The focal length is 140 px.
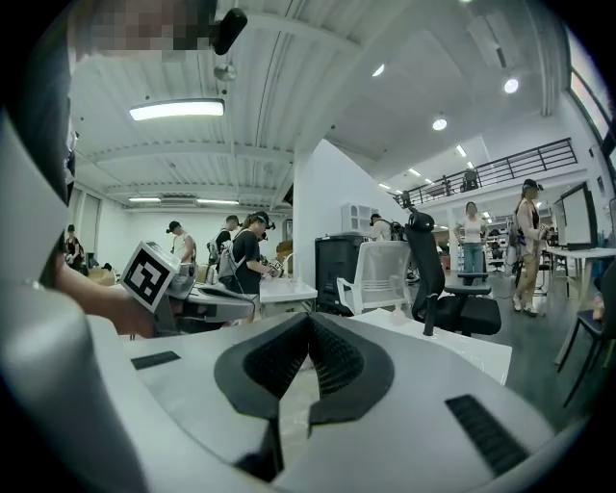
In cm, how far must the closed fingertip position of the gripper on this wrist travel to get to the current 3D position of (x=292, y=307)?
117.4

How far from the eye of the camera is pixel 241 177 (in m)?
3.260

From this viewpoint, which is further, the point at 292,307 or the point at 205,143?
the point at 205,143

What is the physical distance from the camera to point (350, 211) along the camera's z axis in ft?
10.404

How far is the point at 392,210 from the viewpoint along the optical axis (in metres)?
3.995

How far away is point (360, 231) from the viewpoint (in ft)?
10.662

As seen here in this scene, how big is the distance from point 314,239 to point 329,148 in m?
2.728

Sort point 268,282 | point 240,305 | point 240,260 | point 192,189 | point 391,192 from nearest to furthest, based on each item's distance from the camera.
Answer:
point 240,305 < point 240,260 < point 268,282 < point 192,189 < point 391,192

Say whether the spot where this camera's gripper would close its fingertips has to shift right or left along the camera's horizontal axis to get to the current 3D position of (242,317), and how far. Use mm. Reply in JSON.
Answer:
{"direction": "left", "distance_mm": 96}

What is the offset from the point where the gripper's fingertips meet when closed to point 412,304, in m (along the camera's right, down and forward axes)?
(0.830, 0.435, 0.873)

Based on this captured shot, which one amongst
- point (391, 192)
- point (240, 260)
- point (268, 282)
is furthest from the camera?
point (391, 192)

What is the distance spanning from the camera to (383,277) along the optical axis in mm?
1038

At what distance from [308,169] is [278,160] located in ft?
2.235

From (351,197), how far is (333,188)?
538 mm

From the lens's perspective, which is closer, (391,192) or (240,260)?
(240,260)

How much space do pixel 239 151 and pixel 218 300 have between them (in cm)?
270.5

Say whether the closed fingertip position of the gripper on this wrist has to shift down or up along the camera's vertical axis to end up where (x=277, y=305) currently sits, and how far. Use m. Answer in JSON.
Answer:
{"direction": "down", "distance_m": 0.458}

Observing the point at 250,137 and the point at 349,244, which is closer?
the point at 349,244

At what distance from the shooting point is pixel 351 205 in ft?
10.469

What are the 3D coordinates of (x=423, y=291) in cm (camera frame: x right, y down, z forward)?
(71.7, 29.8, 75.5)

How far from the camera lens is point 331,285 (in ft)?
5.717

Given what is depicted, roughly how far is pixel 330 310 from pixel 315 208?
4.644 ft

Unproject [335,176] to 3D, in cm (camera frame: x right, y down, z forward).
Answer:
(61.4, -158.6, 325.0)

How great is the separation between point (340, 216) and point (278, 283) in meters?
2.230

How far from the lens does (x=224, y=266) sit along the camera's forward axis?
125.5 cm

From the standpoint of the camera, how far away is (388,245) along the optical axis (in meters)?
0.959

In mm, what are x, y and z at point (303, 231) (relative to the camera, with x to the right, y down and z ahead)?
(-80, -170, 2023)
